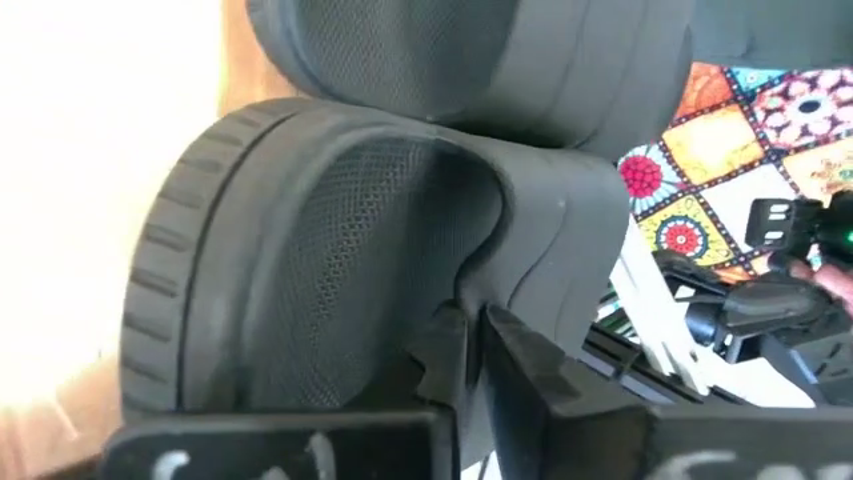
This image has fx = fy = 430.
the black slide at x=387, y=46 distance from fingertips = 7.4 cm.
